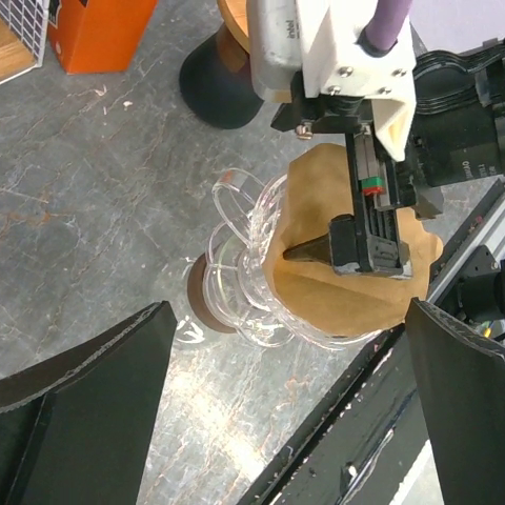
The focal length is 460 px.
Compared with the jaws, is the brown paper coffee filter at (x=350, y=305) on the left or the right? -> Right
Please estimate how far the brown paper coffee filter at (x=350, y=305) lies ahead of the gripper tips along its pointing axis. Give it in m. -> ~0.04 meters
